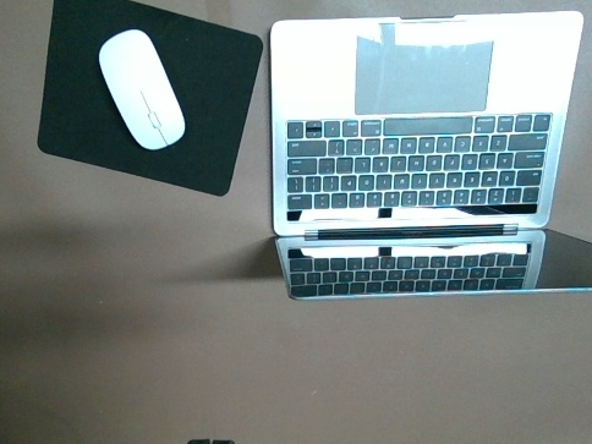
[request] Give me the width of the laptop located at (418, 127), please. Give it in cm.
[reply] 30.1 cm
[request] Work out how far the laptop located at (418, 127) is from the camera's viewpoint. Give it in cm.
[reply] 48.4 cm
